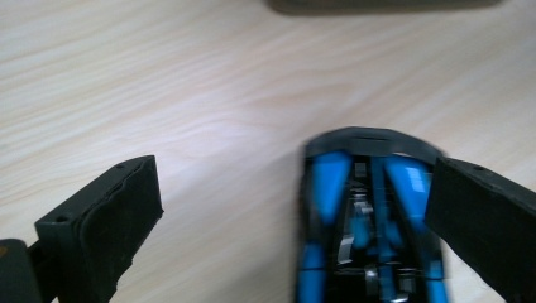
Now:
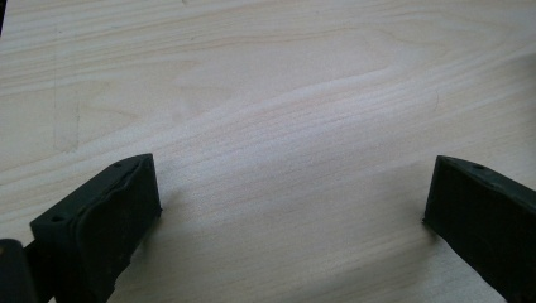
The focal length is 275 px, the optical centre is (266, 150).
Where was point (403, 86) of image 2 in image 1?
[186, 203]
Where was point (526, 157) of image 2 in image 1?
[271, 252]
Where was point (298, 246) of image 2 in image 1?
out of view
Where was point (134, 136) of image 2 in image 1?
out of view
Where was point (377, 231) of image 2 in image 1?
out of view
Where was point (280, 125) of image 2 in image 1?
hidden
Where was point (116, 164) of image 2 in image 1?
on the gripper
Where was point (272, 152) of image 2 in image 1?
hidden
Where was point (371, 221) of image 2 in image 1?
out of view
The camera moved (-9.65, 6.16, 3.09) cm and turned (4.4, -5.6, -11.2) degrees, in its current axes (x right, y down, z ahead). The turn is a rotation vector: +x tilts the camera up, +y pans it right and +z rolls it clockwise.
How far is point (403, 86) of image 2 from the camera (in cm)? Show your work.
Same point in image 1: (186, 203)
Lens distortion: small
Without the rotation = (186, 203) rotated by (-4.4, 5.6, 11.2) degrees = (203, 210)
Shift in x = 203 − 403 = -200 px
Pixels from centre = 203 − 266 = -63 px
Depth = (focal length × move right − pixels from centre × move ahead) / shift = (275 × (-9.65) − (-63) × 3.09) / (-200) = (-2653.75 − (-194.67)) / (-200) = -2459.08 / (-200) = 12.3 cm
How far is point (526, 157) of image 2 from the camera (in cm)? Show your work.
Same point in image 1: (271, 252)
Lens distortion: small
Without the rotation = (271, 252) rotated by (-4.4, 5.6, 11.2) degrees = (276, 279)
Shift in x = 276 − 526 = -250 px
Pixels from centre = 276 − 266 = 10 px
Depth = (focal length × move right − pixels from centre × move ahead) / shift = (275 × (-9.65) − 10 × 3.09) / (-250) = (-2653.75 − 30.9) / (-250) = -2684.65 / (-250) = 10.7 cm
